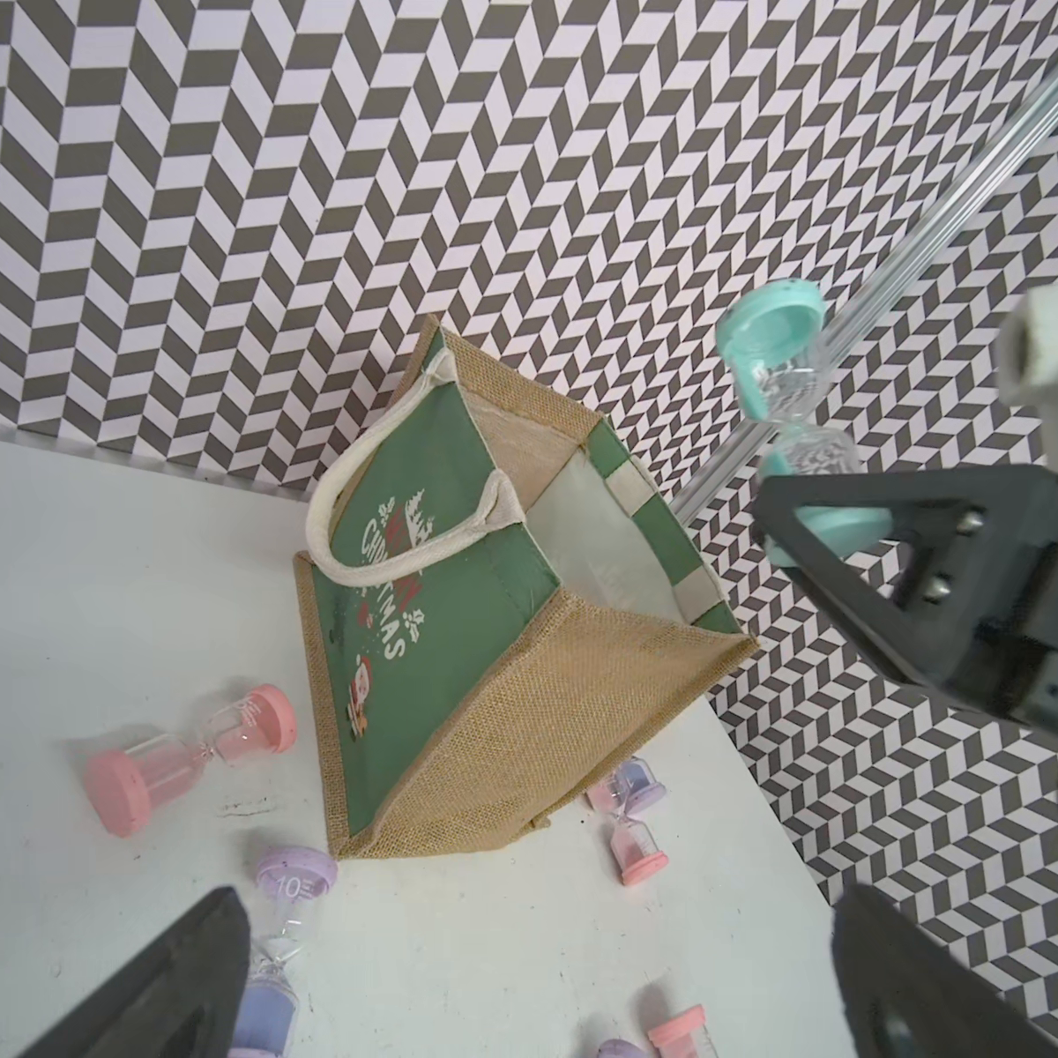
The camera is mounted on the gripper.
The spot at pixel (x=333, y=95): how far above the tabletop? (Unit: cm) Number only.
28.6
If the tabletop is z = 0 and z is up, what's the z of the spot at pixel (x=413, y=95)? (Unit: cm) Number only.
31.3
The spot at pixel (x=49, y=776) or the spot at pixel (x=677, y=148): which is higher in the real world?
spot at pixel (x=677, y=148)
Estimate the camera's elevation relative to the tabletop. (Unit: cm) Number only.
37.1
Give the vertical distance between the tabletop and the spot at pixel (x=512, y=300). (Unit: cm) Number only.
23.1
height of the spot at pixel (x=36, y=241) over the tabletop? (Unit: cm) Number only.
12.6
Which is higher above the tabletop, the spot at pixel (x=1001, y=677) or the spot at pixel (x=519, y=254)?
spot at pixel (x=1001, y=677)
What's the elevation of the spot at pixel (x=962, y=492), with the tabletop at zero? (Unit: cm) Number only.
36.7
